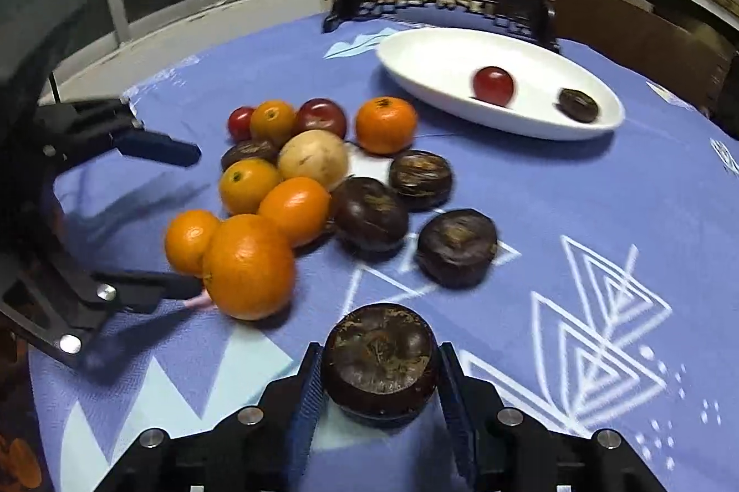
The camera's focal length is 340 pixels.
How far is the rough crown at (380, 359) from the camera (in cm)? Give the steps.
Actual size ≈ 4.0 cm
Edges: (372, 421), (389, 303)
Apparent size = √((389 - 372)² + (421 - 303)²) = 119 px
Distance from the camera = focal length · actual size / apparent size = 340 · 4.0 / 119 = 11.4 cm
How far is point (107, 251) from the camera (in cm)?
17.7
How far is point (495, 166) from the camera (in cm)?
22.6
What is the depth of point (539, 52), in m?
0.337
